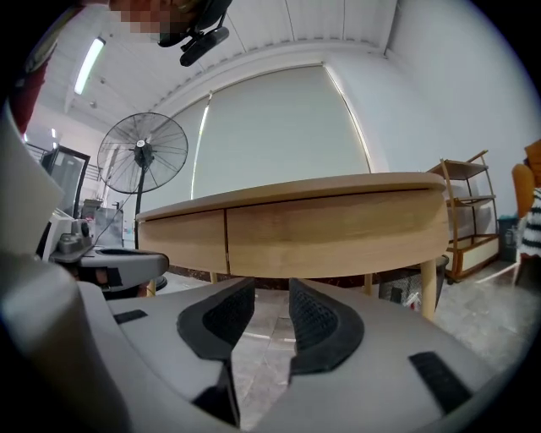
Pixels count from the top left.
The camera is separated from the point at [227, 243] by 0.218 meters.
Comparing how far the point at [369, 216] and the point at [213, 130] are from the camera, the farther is the point at [213, 130].
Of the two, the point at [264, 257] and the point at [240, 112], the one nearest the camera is the point at [264, 257].
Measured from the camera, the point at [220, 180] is 1.171 meters away.
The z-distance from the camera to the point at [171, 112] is 1.596 meters.
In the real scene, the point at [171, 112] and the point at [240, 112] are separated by 1.683 meters, point to point.
